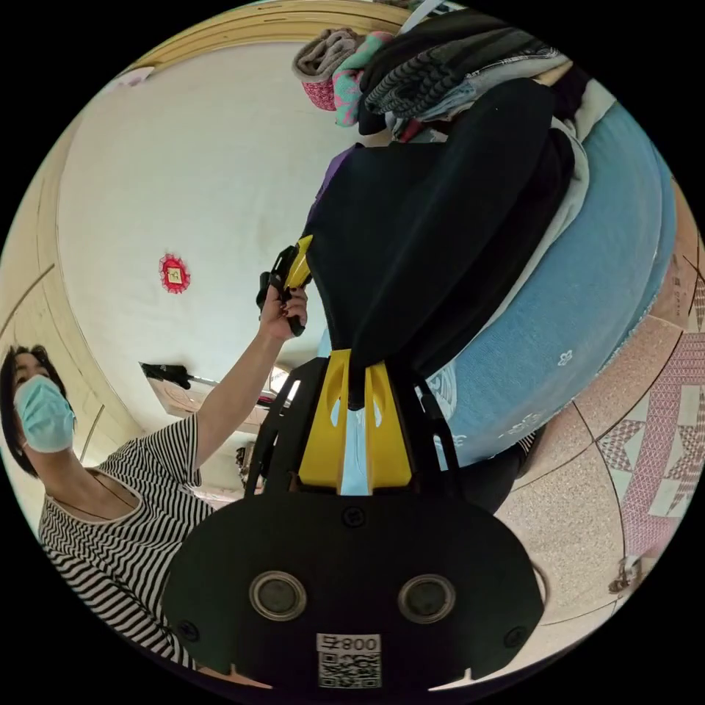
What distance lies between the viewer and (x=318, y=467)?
6.3 cm

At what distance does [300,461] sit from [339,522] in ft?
0.090

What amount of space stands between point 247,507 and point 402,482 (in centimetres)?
4.8

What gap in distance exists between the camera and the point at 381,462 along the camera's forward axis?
6.5cm

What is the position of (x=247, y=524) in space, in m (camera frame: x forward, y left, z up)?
(0.040, 0.029, -0.044)

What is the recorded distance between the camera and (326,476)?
0.060 m

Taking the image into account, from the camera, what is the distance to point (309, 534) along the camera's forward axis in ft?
0.131

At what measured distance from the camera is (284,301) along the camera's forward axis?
0.335 m

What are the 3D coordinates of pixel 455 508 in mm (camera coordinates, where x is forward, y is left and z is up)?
(44, -28, -41)

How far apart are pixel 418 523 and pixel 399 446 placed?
2.9cm

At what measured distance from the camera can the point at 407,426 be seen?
0.075 meters

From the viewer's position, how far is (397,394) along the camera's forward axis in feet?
0.292

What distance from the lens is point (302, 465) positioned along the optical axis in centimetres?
6.3

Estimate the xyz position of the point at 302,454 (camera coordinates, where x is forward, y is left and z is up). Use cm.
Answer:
(6.7, 1.9, -3.4)

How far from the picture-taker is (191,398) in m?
2.055

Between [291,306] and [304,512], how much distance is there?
0.330 meters
